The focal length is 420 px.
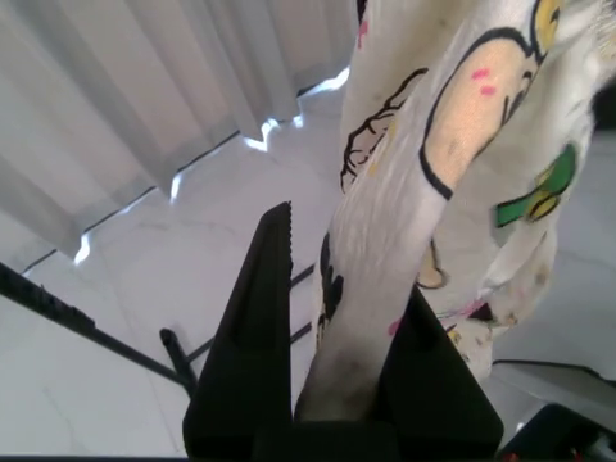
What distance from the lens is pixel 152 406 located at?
1.11m

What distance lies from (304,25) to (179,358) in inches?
45.07

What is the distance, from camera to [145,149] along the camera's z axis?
135.2 cm

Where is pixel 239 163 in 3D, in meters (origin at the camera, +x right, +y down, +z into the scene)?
(-0.256, -0.250, 1.545)

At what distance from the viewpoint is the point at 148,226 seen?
146.0 cm

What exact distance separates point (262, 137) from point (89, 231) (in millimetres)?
723

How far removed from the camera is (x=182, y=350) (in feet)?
3.88

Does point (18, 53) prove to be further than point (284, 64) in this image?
No

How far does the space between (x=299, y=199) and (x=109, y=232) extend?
70.3cm

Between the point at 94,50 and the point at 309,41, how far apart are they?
28.53 inches

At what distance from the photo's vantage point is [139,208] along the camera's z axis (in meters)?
1.50

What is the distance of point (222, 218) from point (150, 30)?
2.008ft

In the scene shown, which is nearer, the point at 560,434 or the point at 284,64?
the point at 560,434

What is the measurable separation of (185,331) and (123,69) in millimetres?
782

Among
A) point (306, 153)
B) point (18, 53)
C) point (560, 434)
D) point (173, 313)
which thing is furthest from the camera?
point (306, 153)

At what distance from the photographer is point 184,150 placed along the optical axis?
1478 millimetres

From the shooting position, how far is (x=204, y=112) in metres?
1.42

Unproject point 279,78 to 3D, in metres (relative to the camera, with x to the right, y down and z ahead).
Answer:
(-0.101, -0.525, 1.440)

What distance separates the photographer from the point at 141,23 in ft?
3.61

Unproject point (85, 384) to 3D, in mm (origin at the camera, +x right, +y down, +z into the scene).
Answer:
(-653, 451, 1175)

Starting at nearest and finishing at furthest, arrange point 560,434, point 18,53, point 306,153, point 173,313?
point 560,434 < point 18,53 < point 173,313 < point 306,153

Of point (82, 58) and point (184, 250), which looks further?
point (184, 250)

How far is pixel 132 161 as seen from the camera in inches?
52.97
